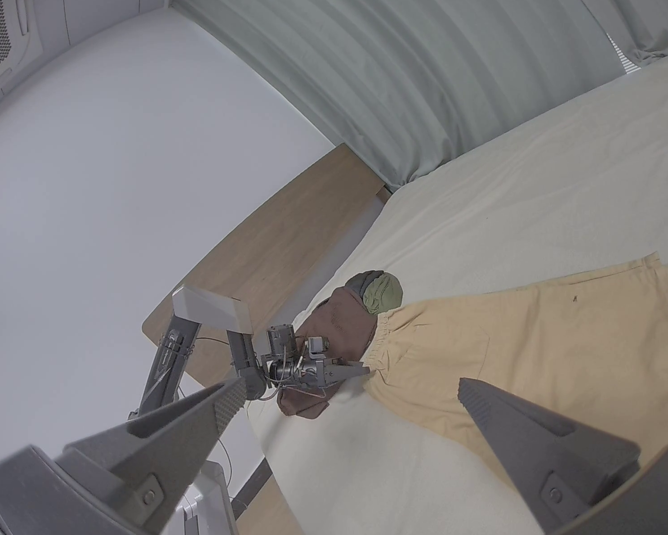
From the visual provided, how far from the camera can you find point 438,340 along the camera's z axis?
0.35m

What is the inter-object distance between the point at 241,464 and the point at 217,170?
1476mm

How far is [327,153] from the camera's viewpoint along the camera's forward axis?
142.3cm

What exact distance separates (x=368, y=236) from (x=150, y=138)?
4.208 feet

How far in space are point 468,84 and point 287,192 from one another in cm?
103.0

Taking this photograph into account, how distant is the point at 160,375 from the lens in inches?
13.54

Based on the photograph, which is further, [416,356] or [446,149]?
[446,149]

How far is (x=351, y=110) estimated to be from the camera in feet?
4.01

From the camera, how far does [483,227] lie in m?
0.49

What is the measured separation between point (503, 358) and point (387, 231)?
0.80m

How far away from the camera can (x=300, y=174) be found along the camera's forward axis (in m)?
1.23

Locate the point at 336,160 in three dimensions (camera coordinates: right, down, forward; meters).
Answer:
(0.012, -0.651, 1.353)

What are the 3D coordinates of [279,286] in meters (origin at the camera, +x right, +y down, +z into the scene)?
(-0.249, 0.086, 1.059)

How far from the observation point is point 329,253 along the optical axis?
1.24m

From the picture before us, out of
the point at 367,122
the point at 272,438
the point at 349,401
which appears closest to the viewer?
the point at 349,401

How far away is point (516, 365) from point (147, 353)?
1.20 meters

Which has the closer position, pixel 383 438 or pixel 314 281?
pixel 383 438

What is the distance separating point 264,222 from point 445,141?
1008mm

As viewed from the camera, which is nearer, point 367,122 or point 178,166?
point 178,166

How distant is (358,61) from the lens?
3.186 feet

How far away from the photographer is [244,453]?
3.007ft

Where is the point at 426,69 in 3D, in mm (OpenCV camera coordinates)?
(430, -952, 850)

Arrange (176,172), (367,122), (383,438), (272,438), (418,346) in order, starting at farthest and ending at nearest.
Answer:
(367,122) > (176,172) > (272,438) > (418,346) > (383,438)
